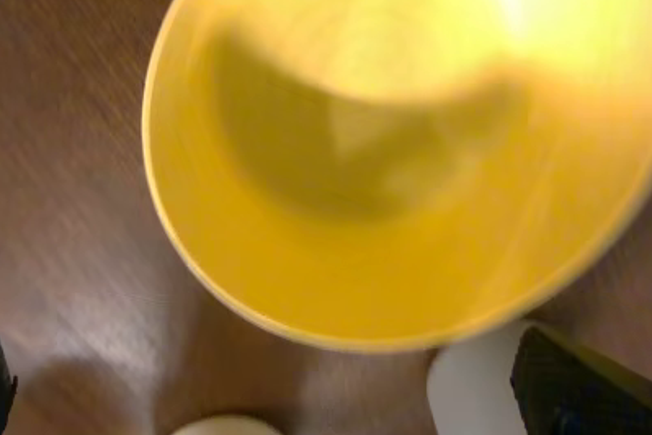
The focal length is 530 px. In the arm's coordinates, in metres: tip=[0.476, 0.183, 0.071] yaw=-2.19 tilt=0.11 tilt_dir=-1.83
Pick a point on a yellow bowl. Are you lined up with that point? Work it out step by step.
Yellow bowl: pixel (420, 79)
Spot straight below the gripper: (240, 187)
Gap right in the picture ≈ 0.053 m
Gap up in the picture ≈ 0.031 m
Picture right, in the arm's axes = (cos(yaw), sin(yaw)) = (cos(-2.19), sin(-2.19)) = (-0.580, -0.814)
Picture up, in the arm's axes = (-sin(yaw), cos(yaw)) = (0.814, -0.580)
Move = gap right × picture right + gap up × picture up = 0.053 × (-0.580, -0.814) + 0.031 × (0.814, -0.580) = (-0.006, -0.061) m
Goal = tip + move = (0.476, 0.183) + (-0.006, -0.061) = (0.470, 0.122) m
Length of the move = √((-0.006)² + (-0.061)²) = 0.061 m
Lined up (within 0.02 m)? 0.061 ≥ 0.02, so no
